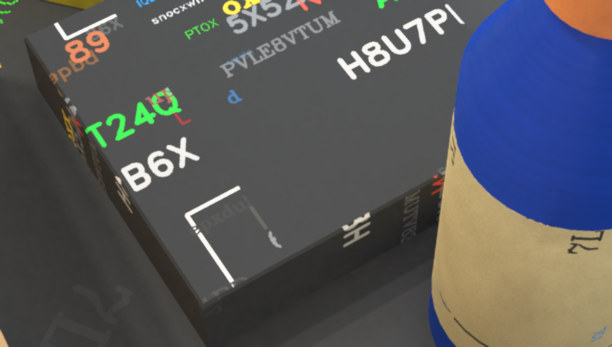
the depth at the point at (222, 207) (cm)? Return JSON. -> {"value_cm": 38}
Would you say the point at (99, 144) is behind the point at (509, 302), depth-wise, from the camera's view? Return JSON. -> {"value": true}
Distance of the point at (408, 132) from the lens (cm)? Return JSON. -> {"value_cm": 39}
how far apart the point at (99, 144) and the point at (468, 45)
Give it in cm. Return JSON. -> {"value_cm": 13}
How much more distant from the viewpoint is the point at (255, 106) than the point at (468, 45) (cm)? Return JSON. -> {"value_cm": 9}
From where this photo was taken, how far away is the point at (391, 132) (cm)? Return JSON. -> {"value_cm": 39}
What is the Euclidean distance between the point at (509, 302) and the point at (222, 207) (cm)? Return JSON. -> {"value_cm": 9}
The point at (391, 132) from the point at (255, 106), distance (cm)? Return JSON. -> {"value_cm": 4}
